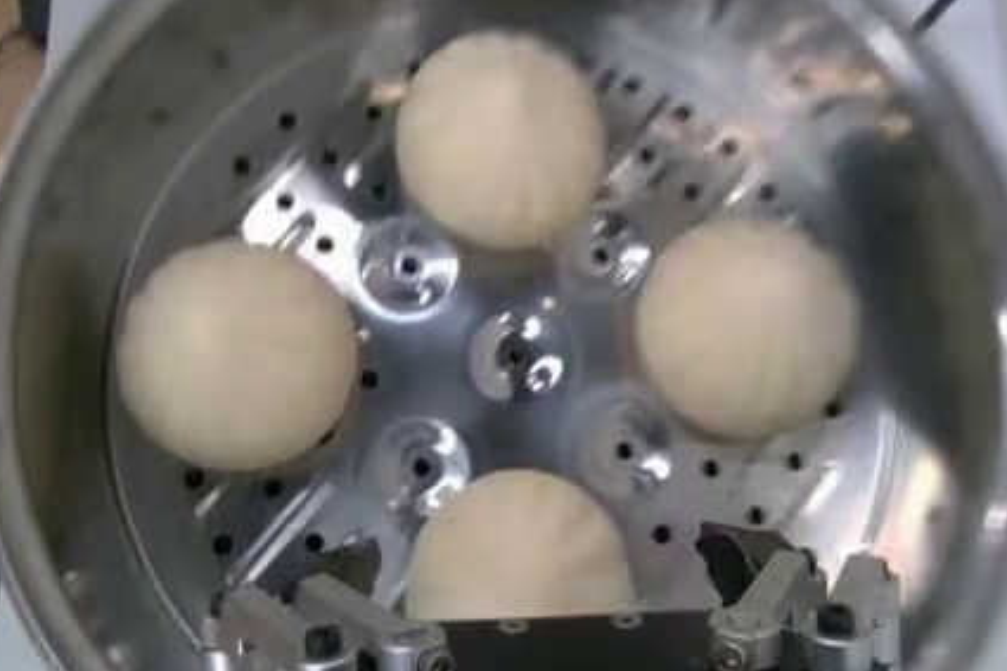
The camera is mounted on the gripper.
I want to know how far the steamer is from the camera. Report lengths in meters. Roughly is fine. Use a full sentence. The camera sees the steamer at a depth of 0.23 m.
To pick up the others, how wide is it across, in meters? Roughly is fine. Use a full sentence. Width-wise, the others comes in at 0.07 m.
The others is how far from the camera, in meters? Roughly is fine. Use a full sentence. The distance between the lens and the others is 0.26 m.
